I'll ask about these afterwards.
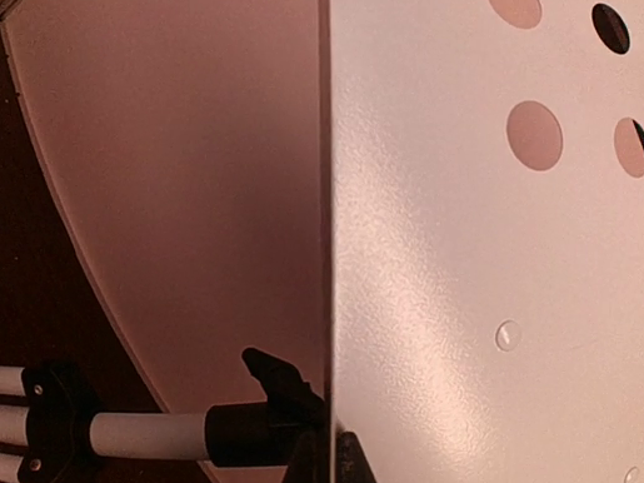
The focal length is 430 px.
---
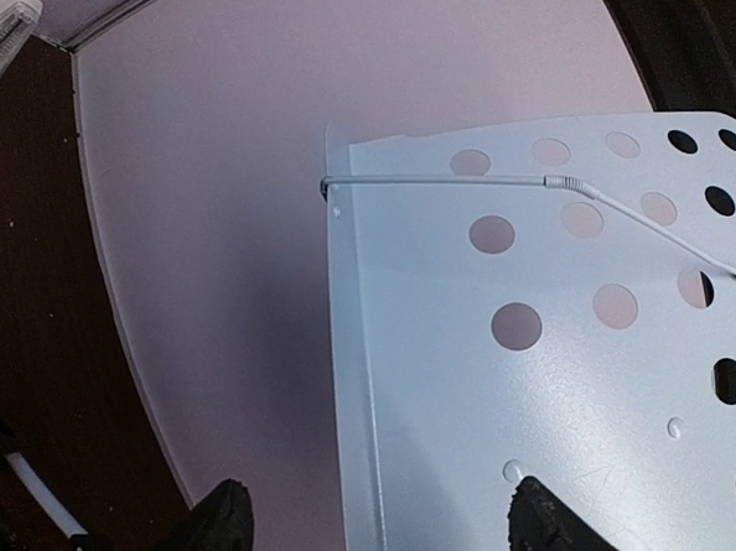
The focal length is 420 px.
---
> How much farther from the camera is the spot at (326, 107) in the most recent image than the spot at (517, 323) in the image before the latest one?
19.0 inches
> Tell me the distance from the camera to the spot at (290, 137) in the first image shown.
24.3 inches
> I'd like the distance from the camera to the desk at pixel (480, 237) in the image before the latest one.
4.2 inches
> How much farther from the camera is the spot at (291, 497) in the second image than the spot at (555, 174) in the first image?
20.0 inches
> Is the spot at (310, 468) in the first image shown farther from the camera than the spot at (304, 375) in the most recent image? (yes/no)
No
